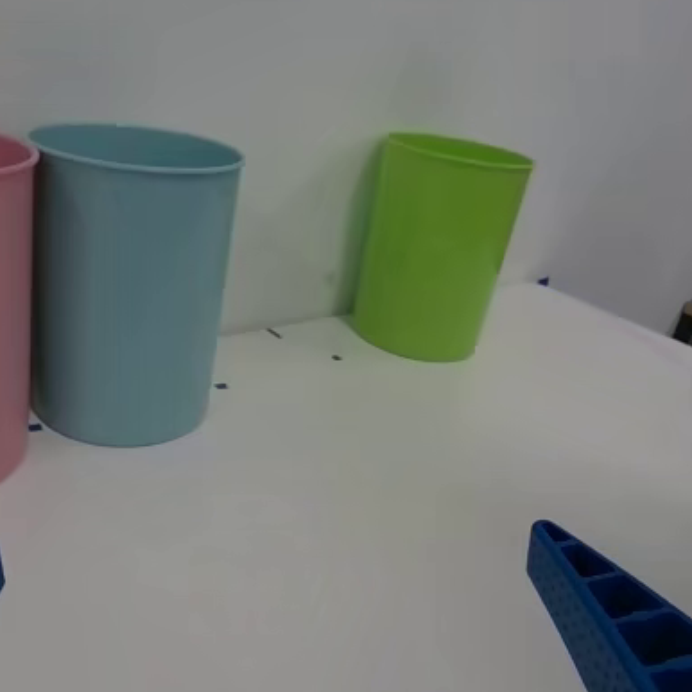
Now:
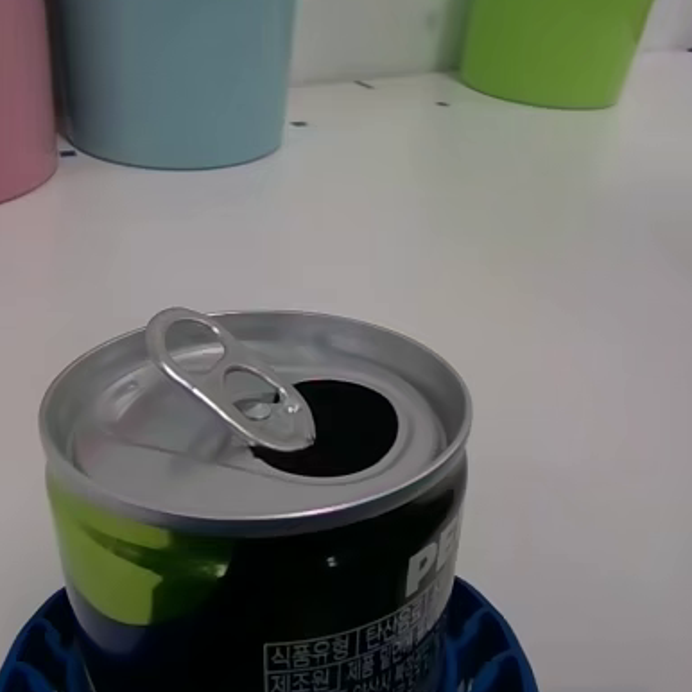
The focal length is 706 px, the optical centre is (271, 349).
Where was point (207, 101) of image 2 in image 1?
[151, 399]
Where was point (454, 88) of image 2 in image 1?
[348, 337]
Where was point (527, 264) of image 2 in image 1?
[388, 546]
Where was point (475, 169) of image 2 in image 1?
[358, 437]
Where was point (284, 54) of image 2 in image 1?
[211, 354]
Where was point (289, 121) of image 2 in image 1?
[213, 385]
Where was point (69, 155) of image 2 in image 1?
[37, 429]
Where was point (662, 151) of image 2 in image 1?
[502, 411]
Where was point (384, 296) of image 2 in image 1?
[282, 585]
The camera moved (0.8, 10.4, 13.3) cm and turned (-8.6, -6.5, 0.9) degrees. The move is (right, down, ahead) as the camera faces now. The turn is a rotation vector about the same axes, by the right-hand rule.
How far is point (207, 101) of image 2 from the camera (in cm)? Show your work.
Same point in image 1: (151, 399)
Lens distortion: small
Without the rotation = (151, 399) rotated by (8.6, 6.5, -0.9) degrees = (232, 294)
Parallax in y = 294 - 101 = 193 px
Pixels from centre = 294 - 349 = -55 px
Depth = (focal length * move down - pixels from centre * move ahead) / parallax = (706 * 10.4 - (-55) * 13.3) / 193 = (7342.4 - (-731.5)) / 193 = 8073.9 / 193 = 41.8 cm
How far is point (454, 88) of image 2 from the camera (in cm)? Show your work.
Same point in image 1: (348, 337)
Lens distortion: small
Without the rotation = (348, 337) rotated by (8.6, 6.5, -0.9) degrees = (431, 227)
Parallax in y = 227 - 88 = 139 px
Pixels from centre = 227 - 349 = -122 px
Depth = (focal length * move down - pixels from centre * move ahead) / parallax = (706 * 10.4 - (-122) * 13.3) / 139 = (7342.4 - (-1622.6)) / 139 = 8965 / 139 = 64.5 cm
